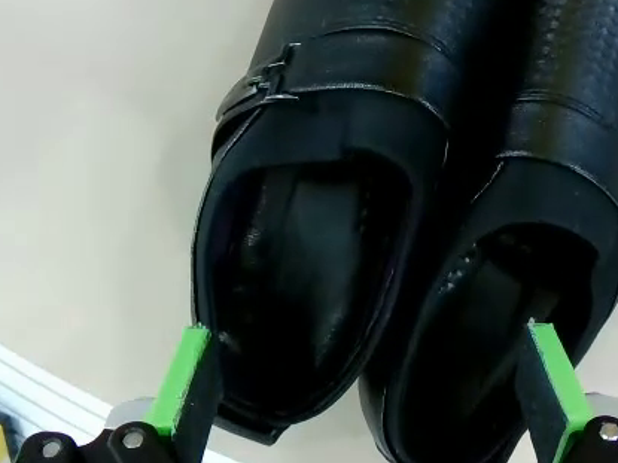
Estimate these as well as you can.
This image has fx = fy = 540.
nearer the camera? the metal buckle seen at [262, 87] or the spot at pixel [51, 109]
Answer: the metal buckle seen at [262, 87]
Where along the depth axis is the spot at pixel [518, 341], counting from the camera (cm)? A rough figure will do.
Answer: about 15 cm
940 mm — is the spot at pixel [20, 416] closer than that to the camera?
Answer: yes
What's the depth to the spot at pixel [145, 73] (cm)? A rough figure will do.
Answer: about 24 cm
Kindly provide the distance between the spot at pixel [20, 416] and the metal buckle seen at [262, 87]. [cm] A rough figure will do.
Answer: about 51 cm
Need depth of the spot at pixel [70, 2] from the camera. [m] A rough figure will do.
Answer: about 0.24 m
